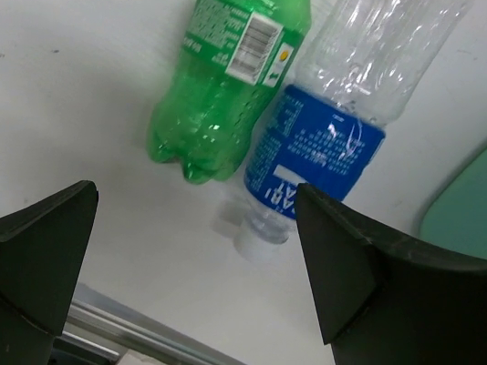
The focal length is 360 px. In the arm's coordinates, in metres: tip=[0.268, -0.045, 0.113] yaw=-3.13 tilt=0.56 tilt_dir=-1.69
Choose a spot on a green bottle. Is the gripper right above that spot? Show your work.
Green bottle: at (251, 21)
Going straight down, the gripper lands at: (190, 150)
Offset right in the picture ≈ 0.029 m
Offset up in the picture ≈ 0.068 m
Picture right, in the arm's axes = (cos(yaw), sin(yaw)) = (cos(-3.13), sin(-3.13)) = (-1.000, -0.012)
Picture up, in the arm's axes = (-sin(yaw), cos(yaw)) = (0.012, -1.000)
Move = offset right · picture right + offset up · picture up = 0.029 · (-1.000, -0.012) + 0.068 · (0.012, -1.000) = (-0.028, -0.068) m
Target = tip + move = (0.268, -0.045) + (-0.028, -0.068) = (0.240, -0.113) m
Distance to move = √((-0.028)² + (-0.068)²) = 0.074 m
Lined up (within 0.02 m)? 0.074 ≥ 0.02, so no
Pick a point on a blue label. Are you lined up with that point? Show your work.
Blue label: at (314, 144)
Going straight down, the gripper lands at: (190, 150)
Offset right in the picture ≈ 0.067 m
Offset up in the picture ≈ 0.004 m
Picture right, in the arm's axes = (cos(yaw), sin(yaw)) = (cos(-3.13), sin(-3.13)) = (-1.000, -0.012)
Picture up, in the arm's axes = (-sin(yaw), cos(yaw)) = (0.012, -1.000)
Move = offset right · picture right + offset up · picture up = 0.067 · (-1.000, -0.012) + 0.004 · (0.012, -1.000) = (-0.067, -0.005) m
Target = tip + move = (0.268, -0.045) + (-0.067, -0.005) = (0.201, -0.050) m
Distance to move = √((-0.067)² + (-0.005)²) = 0.067 m
Lined up (within 0.02 m)? 0.067 ≥ 0.02, so no
